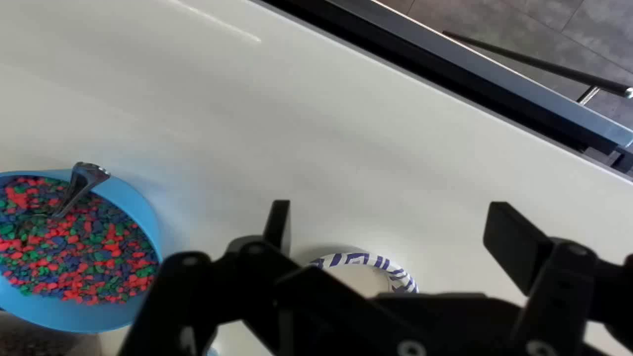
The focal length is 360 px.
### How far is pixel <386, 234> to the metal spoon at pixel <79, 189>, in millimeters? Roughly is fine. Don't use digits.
Two hundred seventy-nine millimetres.

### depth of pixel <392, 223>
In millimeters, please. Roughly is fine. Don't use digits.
Three hundred seventy-seven millimetres.

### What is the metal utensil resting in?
a blue bowl

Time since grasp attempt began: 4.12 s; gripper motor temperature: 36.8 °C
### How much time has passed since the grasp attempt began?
4.12 s have passed since the grasp attempt began.

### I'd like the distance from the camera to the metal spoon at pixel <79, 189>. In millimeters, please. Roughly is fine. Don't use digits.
Two hundred sixty-nine millimetres.

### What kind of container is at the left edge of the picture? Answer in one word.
bowl

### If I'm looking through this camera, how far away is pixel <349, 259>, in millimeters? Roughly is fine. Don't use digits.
Three hundred fifty-three millimetres.

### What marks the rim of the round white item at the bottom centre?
blue or purple stripes

